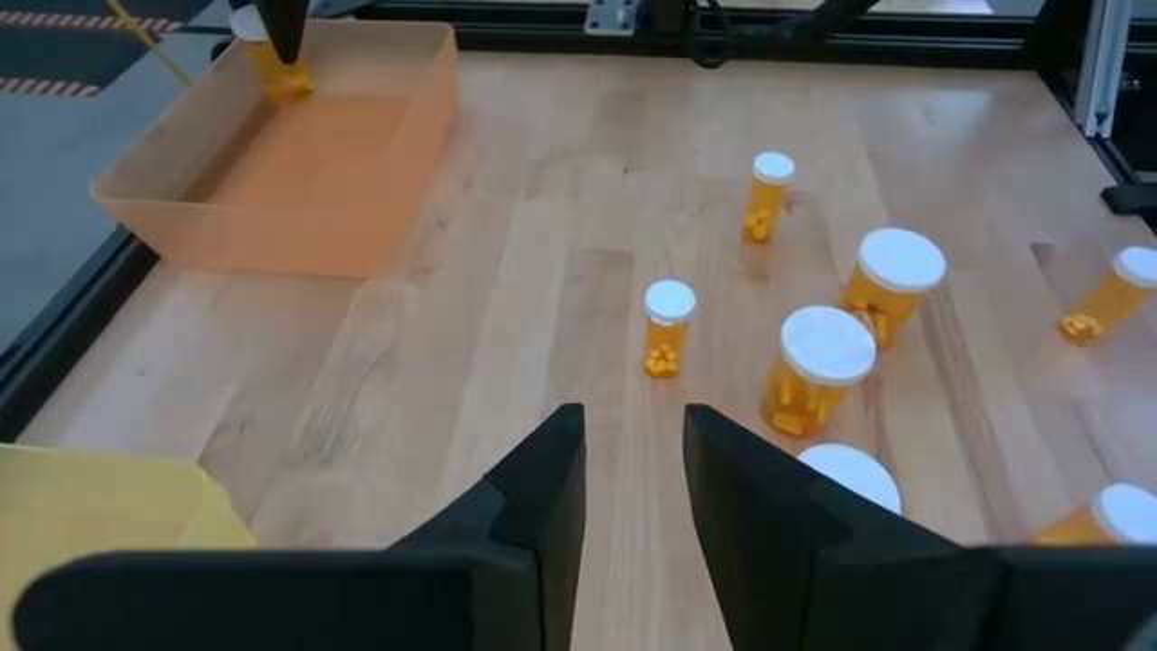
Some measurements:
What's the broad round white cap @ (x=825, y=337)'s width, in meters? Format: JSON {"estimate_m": 0.044}
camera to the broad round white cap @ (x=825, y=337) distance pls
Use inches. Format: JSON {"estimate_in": 11.3}
